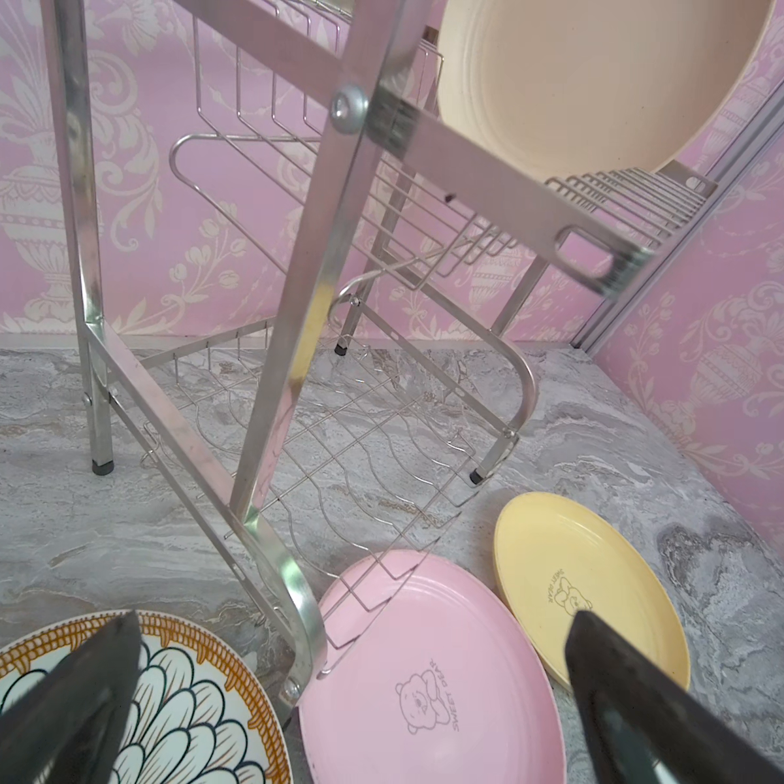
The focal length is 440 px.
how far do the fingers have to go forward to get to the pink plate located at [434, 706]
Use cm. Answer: 13.2
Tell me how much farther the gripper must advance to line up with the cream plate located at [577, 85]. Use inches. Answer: 9.8
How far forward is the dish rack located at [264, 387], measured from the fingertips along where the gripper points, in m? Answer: 0.088
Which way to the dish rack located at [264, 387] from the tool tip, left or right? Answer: left
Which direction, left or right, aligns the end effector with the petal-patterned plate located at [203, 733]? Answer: left
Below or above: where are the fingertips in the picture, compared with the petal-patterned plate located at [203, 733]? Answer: above
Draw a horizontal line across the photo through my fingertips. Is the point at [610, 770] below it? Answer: yes
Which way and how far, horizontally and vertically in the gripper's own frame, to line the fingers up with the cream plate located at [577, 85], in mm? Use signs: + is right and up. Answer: (139, 119)
